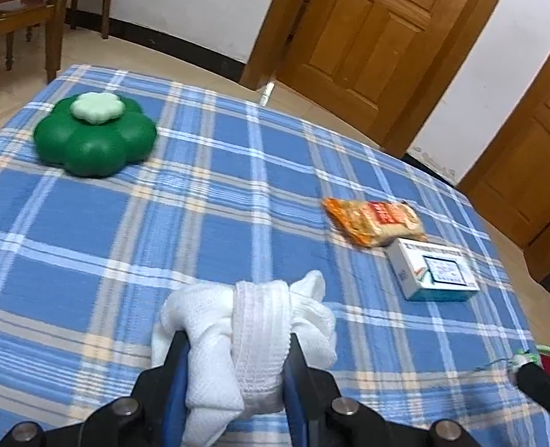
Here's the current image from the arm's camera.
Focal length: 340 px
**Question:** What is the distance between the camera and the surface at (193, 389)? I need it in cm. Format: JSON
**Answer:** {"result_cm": 8.7}

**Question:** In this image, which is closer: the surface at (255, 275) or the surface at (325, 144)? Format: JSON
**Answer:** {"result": "surface at (255, 275)"}

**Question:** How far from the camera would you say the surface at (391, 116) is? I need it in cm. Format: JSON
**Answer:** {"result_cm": 186.6}

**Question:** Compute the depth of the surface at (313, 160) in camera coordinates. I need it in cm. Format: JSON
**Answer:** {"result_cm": 34.1}

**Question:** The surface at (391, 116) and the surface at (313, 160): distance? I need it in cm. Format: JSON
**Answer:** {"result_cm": 175.4}

